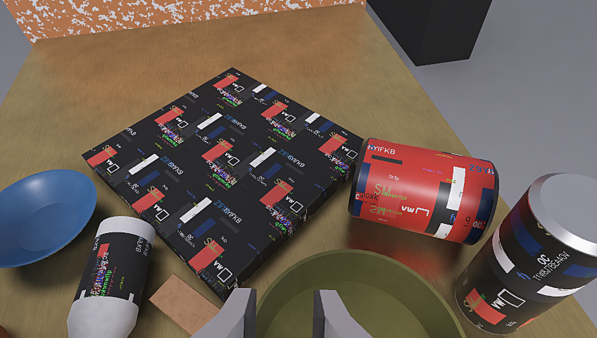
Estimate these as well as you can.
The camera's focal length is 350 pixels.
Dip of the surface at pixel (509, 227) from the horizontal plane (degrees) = 90
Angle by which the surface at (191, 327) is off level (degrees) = 0
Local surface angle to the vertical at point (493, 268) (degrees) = 0
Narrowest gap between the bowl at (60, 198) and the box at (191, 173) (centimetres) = 1.2
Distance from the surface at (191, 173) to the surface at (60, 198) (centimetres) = 13.2
